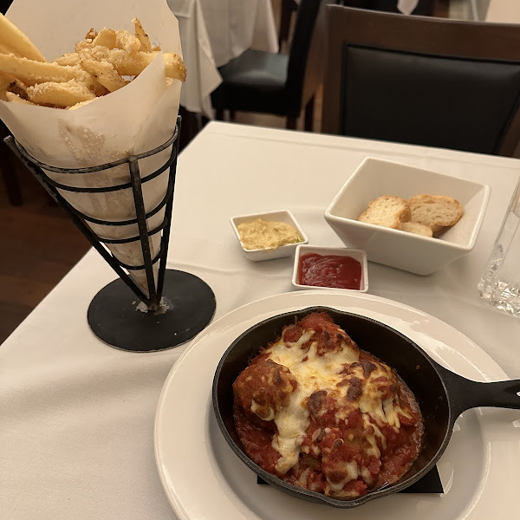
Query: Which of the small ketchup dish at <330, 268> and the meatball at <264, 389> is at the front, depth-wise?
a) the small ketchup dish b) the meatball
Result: b)
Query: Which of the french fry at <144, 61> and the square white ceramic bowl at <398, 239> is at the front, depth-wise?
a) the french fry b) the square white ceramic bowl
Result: a)
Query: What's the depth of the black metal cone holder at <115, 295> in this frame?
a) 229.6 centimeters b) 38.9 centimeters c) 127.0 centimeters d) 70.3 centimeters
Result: d)
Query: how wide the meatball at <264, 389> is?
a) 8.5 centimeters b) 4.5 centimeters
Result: b)
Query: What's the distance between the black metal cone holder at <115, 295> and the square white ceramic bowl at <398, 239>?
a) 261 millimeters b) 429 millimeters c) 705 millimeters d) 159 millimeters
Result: a)
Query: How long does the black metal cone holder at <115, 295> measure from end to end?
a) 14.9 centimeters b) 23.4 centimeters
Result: b)
